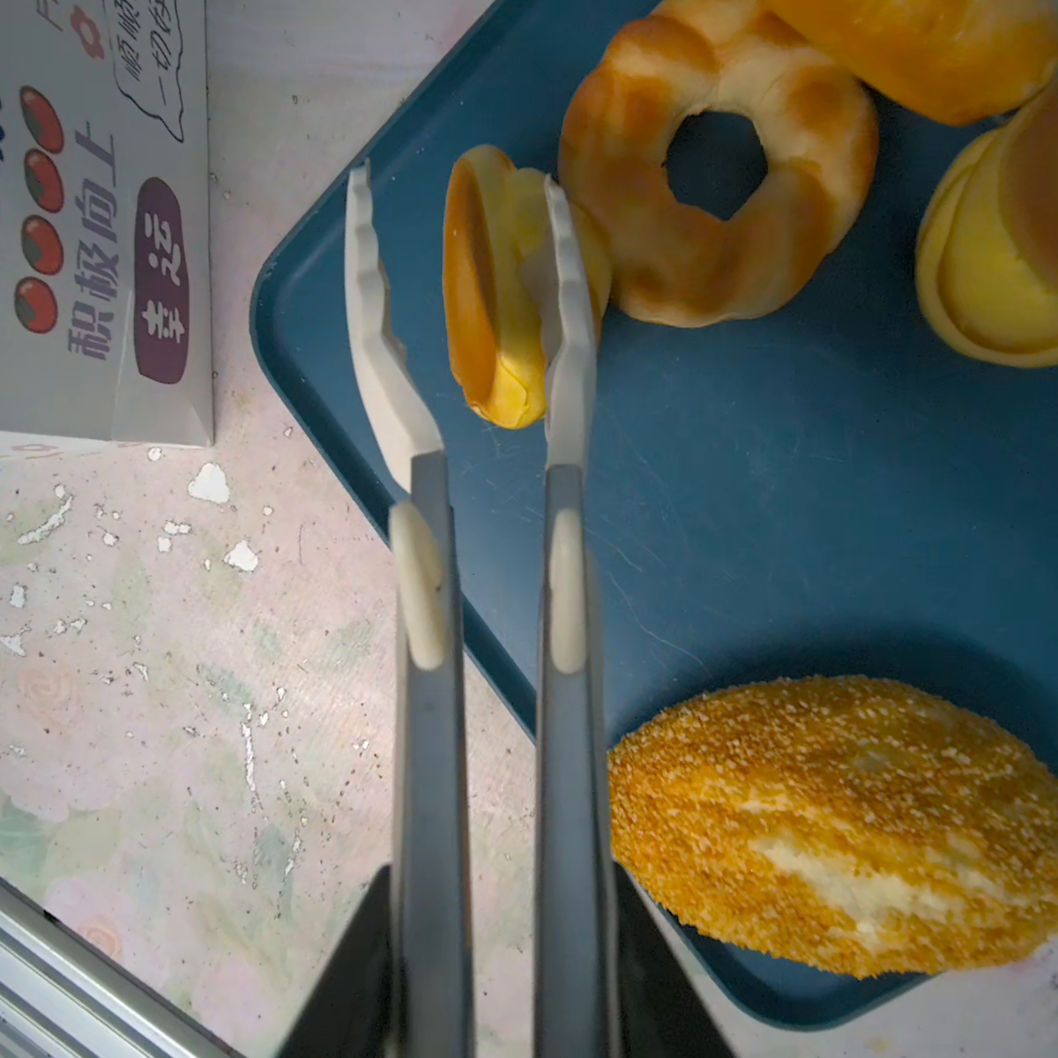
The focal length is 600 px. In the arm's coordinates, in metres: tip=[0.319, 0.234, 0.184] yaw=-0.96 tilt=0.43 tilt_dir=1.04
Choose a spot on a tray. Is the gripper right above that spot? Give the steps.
Tray: at (1045, 545)
Going straight down, the gripper lands at: (558, 645)
Offset right in the picture ~ 0.179 m
Offset up in the picture ~ 0.042 m
Picture right, in the arm's axes = (cos(yaw), sin(yaw)) = (cos(-0.96), sin(-0.96)) = (0.574, -0.819)
Picture up, in the arm's axes = (-sin(yaw), cos(yaw)) = (0.819, 0.574)
Move = offset right * picture right + offset up * picture up = 0.179 * (0.574, -0.819) + 0.042 * (0.819, 0.574) = (0.137, -0.122) m
New position = tip + move = (0.319, 0.234) + (0.137, -0.122) = (0.456, 0.112) m
Distance to move = sqrt(0.137**2 + (-0.122)**2) = 0.183 m
Lined up (within 0.02 m)? 0.183 >= 0.02, so no
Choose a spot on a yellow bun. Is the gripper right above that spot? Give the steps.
Yellow bun: at (839, 821)
Going straight down, the gripper lands at: (558, 645)
Offset right in the picture ~ 0.091 m
Offset up in the picture ~ -0.036 m
Picture right, in the arm's axes = (cos(yaw), sin(yaw)) = (cos(-0.96), sin(-0.96)) = (0.574, -0.819)
Picture up, in the arm's axes = (-sin(yaw), cos(yaw)) = (0.819, 0.574)
Move = offset right * picture right + offset up * picture up = 0.091 * (0.574, -0.819) + (-0.036) * (0.819, 0.574) = (0.023, -0.095) m
New position = tip + move = (0.319, 0.234) + (0.023, -0.095) = (0.342, 0.139) m
Distance to move = sqrt(0.023**2 + (-0.095)**2) = 0.098 m
Lined up (within 0.02 m)? 0.098 >= 0.02, so no
